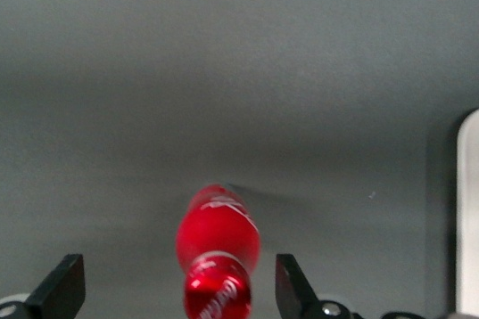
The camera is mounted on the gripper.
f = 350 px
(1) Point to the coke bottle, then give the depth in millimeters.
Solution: (218, 242), 159mm
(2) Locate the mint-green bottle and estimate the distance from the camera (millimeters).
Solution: Can't see any mint-green bottle
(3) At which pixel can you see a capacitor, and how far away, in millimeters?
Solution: Not found
